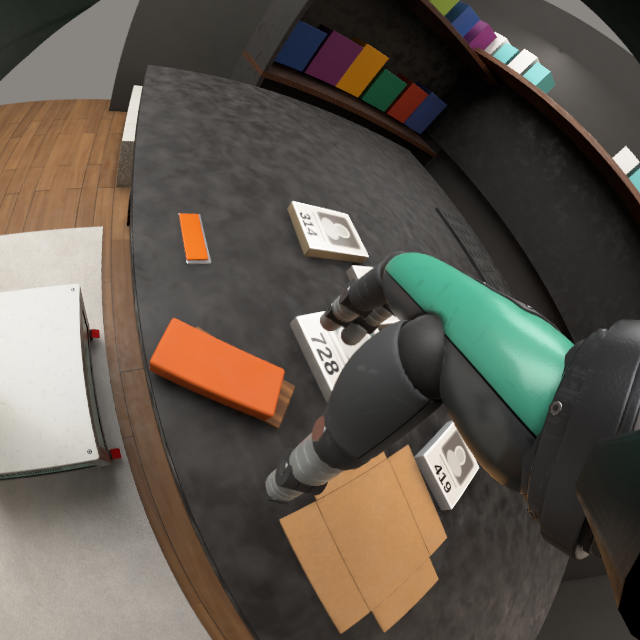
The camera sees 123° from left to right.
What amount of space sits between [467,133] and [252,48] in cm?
132.6

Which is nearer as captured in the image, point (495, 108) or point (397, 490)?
point (397, 490)

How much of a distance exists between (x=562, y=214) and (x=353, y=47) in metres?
1.315

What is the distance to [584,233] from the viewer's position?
1.039 m

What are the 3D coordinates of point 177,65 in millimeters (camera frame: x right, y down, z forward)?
(-974, -1739, 1341)

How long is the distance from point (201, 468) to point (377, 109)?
6.389ft

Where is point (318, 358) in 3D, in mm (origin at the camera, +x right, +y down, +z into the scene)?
(-2, 49, 379)

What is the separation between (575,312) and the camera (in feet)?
3.721

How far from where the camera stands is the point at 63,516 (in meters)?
0.503

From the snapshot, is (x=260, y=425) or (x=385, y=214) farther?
(x=385, y=214)

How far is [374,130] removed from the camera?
1.659 meters

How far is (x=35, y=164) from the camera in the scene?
3.007 feet

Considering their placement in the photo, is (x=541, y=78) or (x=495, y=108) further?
(x=495, y=108)

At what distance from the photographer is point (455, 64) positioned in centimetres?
124.5

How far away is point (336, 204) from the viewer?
65.2 cm

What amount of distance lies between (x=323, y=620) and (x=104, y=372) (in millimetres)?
946

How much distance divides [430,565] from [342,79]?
172.2 centimetres

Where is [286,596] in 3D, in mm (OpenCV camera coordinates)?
(-36, 295, 219)

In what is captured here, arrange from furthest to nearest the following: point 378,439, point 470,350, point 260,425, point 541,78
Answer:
point 541,78 > point 260,425 > point 378,439 > point 470,350

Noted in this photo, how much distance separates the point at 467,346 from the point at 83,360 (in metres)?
0.792

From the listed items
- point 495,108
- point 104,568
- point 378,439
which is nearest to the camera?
point 378,439

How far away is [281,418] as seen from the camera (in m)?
0.328

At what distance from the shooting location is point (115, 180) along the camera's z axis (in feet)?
3.869
